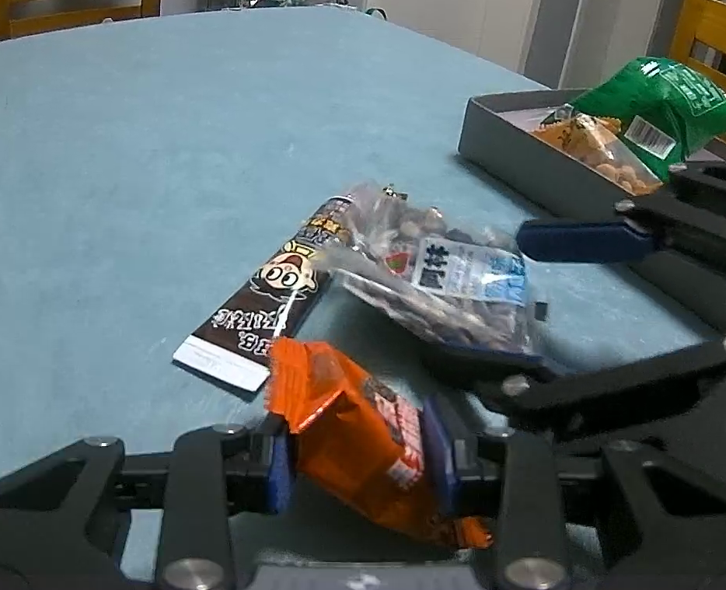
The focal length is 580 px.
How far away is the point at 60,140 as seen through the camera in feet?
1.033

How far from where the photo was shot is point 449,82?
48.9 cm

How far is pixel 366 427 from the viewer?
126mm

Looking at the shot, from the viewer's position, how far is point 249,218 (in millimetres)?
272

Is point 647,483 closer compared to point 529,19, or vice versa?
point 647,483

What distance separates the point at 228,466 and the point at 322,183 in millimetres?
228

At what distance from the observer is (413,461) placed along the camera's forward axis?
129mm

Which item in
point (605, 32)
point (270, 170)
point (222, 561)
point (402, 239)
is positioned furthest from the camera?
point (605, 32)

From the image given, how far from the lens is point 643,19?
2.821 meters

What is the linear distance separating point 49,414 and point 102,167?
17.4 cm

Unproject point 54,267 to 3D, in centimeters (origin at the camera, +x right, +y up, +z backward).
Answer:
(-13.3, 1.0, -22.4)

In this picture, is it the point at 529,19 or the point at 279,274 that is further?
the point at 529,19

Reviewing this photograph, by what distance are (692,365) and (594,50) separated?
3385mm

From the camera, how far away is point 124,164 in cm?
30.0

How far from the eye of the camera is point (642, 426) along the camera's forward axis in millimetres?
122

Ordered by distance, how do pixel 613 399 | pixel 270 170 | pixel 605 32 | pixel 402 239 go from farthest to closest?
1. pixel 605 32
2. pixel 270 170
3. pixel 402 239
4. pixel 613 399

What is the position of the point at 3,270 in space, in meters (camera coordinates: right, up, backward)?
(-0.157, 0.009, -0.216)

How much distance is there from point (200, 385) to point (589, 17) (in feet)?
10.564

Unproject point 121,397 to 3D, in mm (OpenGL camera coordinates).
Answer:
(-80, -35, -179)

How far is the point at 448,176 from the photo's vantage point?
0.337 m

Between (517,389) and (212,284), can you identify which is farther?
(212,284)

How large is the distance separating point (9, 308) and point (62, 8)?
128.0cm

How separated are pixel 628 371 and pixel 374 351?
10.1cm
